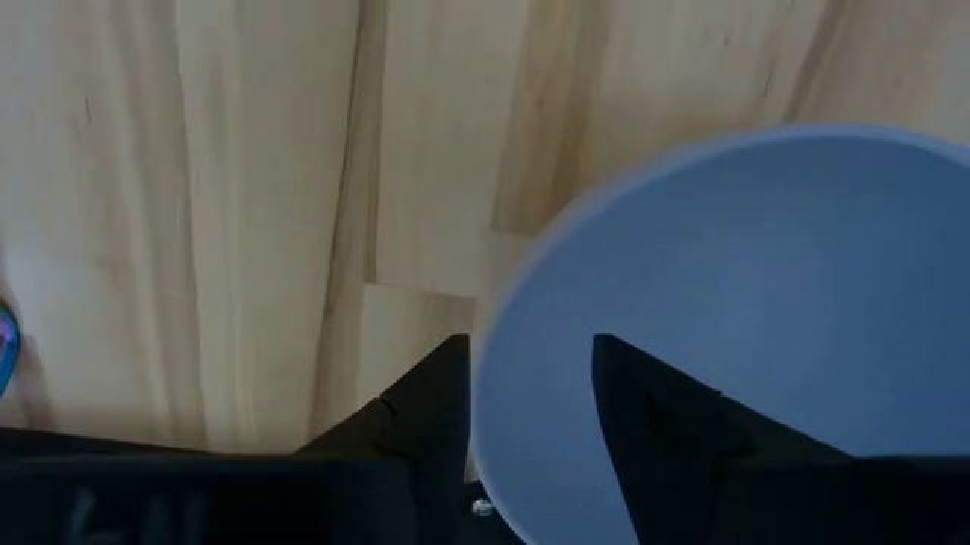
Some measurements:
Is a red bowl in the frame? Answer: no
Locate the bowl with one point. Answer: (728, 303)
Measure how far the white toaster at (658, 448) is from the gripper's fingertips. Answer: no white toaster visible
